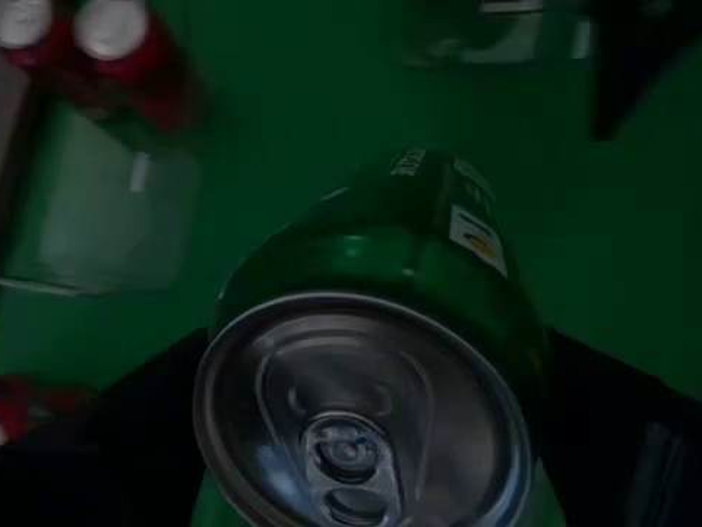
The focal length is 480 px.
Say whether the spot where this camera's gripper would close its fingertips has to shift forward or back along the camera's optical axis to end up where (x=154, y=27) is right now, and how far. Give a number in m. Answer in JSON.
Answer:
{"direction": "forward", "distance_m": 0.231}

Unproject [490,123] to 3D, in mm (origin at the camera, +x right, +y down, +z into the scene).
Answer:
(128, -129, 450)

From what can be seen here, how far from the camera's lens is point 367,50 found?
18.37 inches

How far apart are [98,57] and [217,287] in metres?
0.211

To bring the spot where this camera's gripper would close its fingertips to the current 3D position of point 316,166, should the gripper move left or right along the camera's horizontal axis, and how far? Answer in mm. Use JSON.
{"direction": "left", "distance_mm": 34}

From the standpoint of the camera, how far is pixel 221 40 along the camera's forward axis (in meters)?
0.476

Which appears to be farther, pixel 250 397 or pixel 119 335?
pixel 119 335

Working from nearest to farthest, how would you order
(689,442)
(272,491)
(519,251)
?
(689,442) < (272,491) < (519,251)

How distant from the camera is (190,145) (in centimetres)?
45.9

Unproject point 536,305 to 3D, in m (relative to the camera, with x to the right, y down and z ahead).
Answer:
(0.158, 0.036, 0.421)

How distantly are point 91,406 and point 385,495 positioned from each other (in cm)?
4.8

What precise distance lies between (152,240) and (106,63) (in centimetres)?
16.5

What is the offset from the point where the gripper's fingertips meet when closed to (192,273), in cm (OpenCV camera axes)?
(-15.2, -1.1, 32.8)

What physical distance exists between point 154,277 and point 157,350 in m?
0.069

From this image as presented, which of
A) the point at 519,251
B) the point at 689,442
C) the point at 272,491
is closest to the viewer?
the point at 689,442

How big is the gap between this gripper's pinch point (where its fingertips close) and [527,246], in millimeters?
356

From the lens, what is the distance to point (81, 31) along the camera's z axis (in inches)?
13.53

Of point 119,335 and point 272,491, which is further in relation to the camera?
point 119,335

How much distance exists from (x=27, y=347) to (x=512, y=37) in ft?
1.815

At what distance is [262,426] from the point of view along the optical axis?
0.080 m

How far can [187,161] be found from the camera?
1.496 ft

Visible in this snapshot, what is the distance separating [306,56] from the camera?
0.469 m

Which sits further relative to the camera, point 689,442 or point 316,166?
point 316,166

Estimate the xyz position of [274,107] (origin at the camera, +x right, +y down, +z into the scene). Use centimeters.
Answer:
(-7.6, -15.3, 46.2)

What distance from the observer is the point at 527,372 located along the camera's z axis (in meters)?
0.075

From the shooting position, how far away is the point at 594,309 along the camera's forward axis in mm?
419

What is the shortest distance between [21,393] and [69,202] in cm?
19.5
